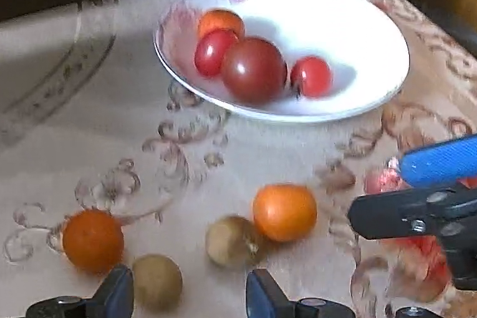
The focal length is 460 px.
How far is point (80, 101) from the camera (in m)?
0.319
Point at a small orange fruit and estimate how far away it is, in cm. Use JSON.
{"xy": [216, 20], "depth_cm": 32.5}
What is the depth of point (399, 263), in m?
0.230
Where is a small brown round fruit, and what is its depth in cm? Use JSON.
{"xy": [156, 273], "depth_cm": 21.0}
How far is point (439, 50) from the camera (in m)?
0.360
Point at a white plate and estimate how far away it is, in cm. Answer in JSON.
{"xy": [305, 17], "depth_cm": 36.6}
